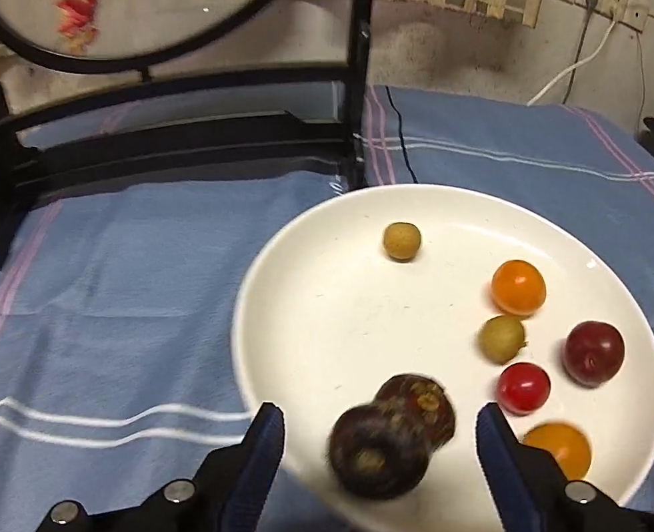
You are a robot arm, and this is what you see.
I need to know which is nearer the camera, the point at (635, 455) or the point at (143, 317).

The point at (635, 455)

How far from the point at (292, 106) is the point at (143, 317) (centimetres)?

~31.0 centimetres

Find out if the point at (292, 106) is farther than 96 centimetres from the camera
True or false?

False

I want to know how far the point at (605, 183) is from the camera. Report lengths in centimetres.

~39.1 centimetres

